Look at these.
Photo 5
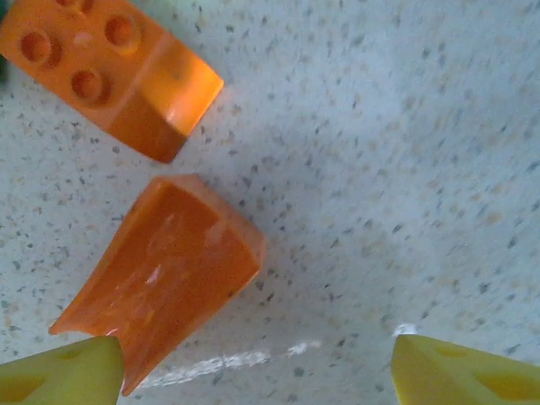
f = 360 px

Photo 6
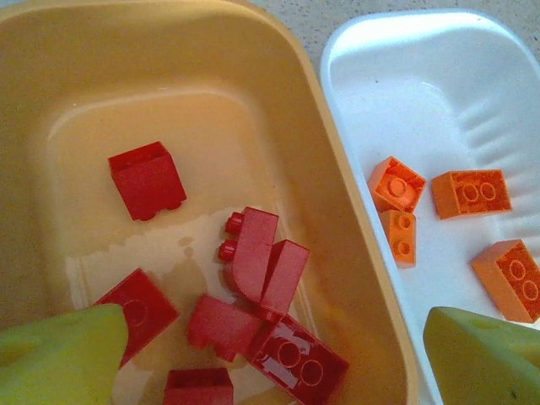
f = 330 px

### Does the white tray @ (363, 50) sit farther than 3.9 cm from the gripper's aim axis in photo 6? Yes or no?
Yes.

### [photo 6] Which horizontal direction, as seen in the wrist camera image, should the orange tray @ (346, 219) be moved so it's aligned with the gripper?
left

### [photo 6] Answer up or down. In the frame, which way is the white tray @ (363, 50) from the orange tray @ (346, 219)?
up

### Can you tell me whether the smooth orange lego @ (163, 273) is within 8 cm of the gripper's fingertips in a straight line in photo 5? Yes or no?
Yes.

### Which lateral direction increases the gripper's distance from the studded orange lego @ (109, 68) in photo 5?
right

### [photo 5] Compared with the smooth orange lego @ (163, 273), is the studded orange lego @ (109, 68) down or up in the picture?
up

